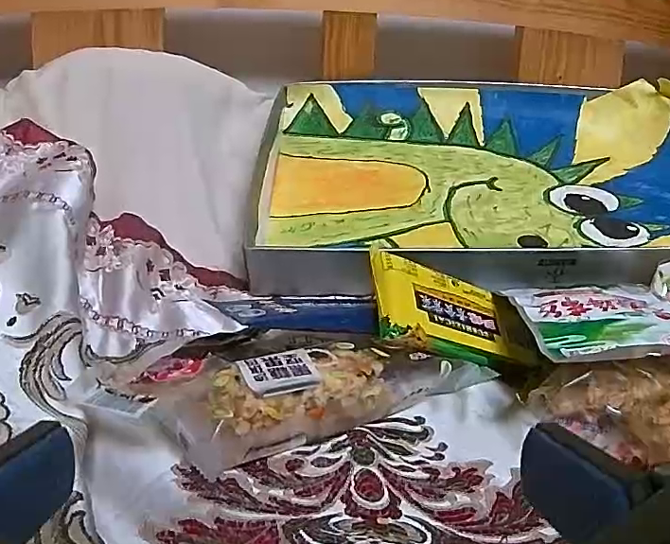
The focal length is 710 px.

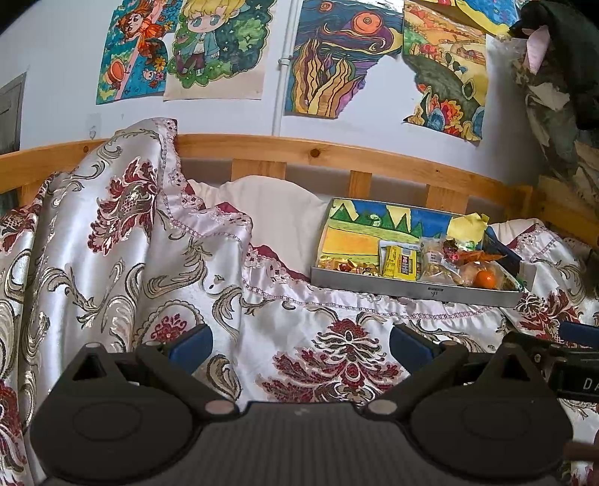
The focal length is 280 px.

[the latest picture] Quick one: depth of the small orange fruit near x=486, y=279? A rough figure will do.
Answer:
34 cm
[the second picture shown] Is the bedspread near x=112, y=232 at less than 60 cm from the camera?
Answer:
yes
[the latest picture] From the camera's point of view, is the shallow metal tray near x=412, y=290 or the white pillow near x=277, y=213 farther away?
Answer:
the white pillow
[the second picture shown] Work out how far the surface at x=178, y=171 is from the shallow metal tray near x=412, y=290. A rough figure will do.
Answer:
46 cm
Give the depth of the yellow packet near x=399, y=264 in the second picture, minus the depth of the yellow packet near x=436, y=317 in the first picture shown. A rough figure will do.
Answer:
7 cm
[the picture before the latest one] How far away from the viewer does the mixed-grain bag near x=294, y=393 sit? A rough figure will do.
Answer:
28 cm
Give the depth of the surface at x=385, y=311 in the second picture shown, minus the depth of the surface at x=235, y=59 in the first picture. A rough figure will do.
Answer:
-24 cm
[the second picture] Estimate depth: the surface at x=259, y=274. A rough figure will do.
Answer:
38 cm
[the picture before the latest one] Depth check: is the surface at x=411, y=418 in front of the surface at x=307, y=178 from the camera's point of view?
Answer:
yes
